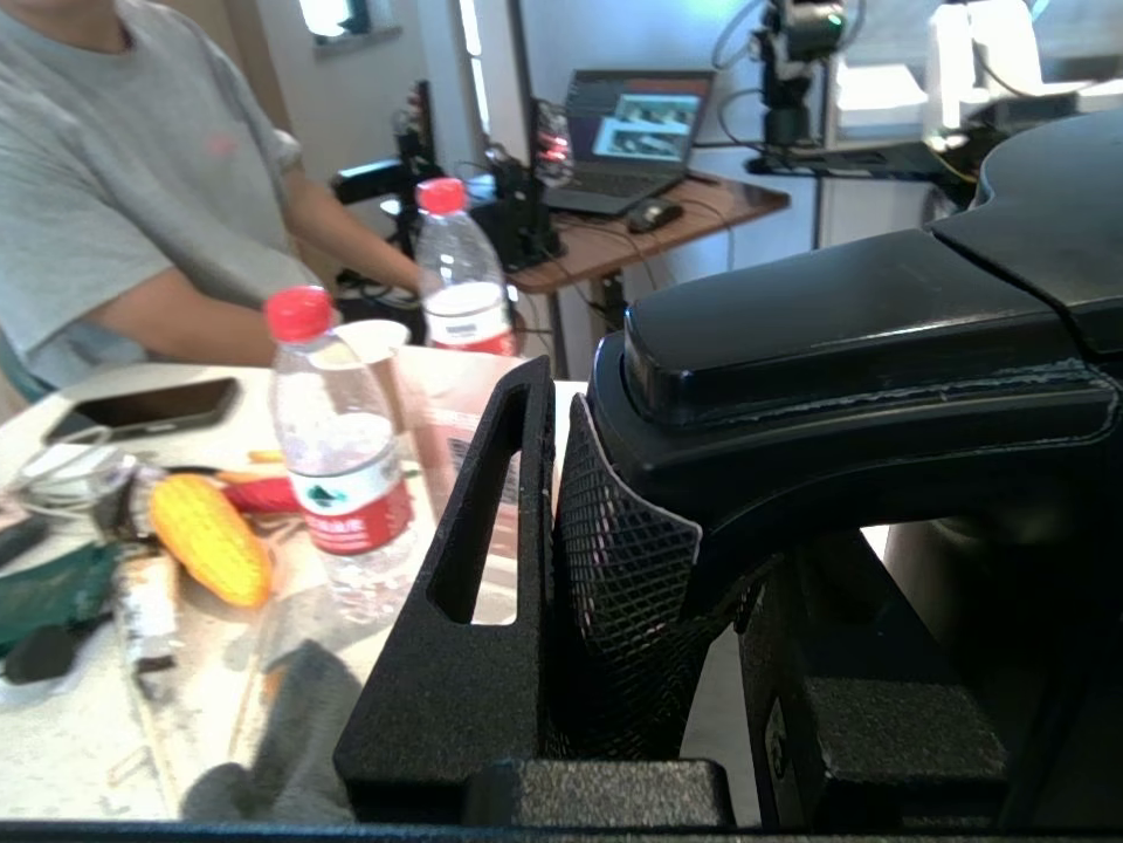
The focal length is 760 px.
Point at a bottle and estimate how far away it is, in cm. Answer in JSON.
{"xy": [330, 411], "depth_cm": 40.2}
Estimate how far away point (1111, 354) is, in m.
0.07
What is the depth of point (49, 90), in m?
0.75
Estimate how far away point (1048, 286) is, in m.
0.07
